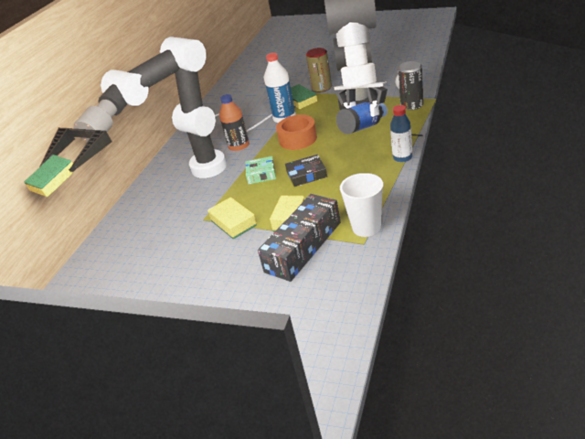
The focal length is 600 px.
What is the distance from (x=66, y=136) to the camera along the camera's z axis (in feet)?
4.36

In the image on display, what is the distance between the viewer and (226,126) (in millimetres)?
1636

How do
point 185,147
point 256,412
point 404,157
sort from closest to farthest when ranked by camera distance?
point 256,412 < point 404,157 < point 185,147

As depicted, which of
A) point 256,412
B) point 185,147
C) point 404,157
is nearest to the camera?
point 256,412

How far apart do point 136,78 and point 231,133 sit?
1.066 ft

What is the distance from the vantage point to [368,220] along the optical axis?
125.6cm

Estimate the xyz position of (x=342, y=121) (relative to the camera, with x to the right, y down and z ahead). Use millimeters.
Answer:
(105, -206, 1249)

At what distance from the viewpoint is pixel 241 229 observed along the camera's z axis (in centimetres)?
136.4

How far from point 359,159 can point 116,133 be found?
63.6 cm

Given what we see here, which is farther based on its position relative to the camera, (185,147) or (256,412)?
(185,147)

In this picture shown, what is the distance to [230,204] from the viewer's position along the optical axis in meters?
1.42

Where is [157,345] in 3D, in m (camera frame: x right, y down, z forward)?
(-0.147, 0.137, 0.659)

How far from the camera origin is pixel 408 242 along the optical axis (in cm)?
245.7

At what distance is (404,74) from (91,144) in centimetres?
84.0

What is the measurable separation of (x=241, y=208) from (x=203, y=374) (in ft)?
2.47

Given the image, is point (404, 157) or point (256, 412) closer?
point (256, 412)

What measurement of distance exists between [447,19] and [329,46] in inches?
17.67

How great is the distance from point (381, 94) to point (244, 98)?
2.626ft

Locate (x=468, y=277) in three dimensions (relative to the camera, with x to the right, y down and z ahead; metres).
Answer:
(0.670, 0.221, 2.242)

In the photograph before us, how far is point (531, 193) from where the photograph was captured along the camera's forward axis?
2.56 meters

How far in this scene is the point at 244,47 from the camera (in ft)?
7.50

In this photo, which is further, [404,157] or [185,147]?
[185,147]

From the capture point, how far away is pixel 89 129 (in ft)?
4.33
